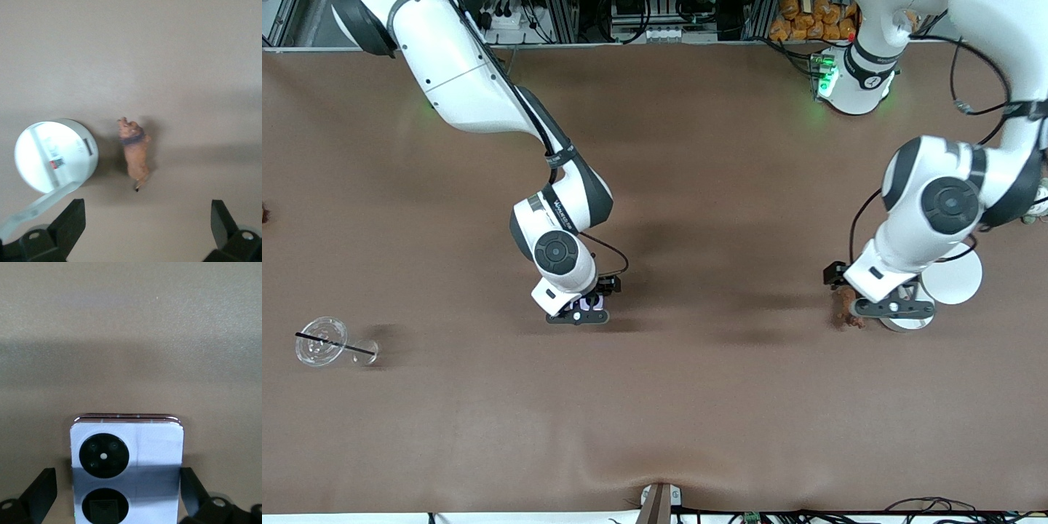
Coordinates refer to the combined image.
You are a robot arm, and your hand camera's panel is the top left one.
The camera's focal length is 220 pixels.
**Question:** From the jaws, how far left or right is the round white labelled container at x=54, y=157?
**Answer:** Just about 14.8 centimetres left.

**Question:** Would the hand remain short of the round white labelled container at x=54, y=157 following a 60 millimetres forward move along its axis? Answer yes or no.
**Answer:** Yes.

